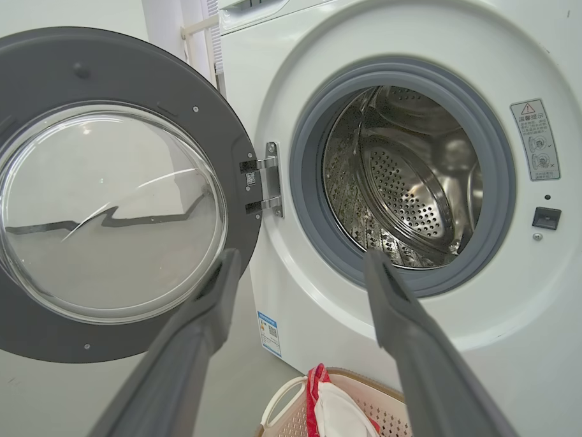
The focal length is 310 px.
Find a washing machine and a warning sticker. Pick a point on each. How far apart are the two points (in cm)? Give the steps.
Washing machine: pixel (466, 79), depth ≈ 32.2 cm
Warning sticker: pixel (528, 111), depth ≈ 29.5 cm
Offset in the image plane ≈ 6.2 cm
Depth offset = 32.2 − 29.5 = 2.7 cm
Straight-line distance = √(offset in the image plane² + depth offset²) = √(6.2² + 2.7²) = 6.8 cm
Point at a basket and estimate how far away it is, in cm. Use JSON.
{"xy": [378, 400], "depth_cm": 50.0}
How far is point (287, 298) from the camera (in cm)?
62.7
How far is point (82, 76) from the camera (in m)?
0.361
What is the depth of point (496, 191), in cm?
33.4
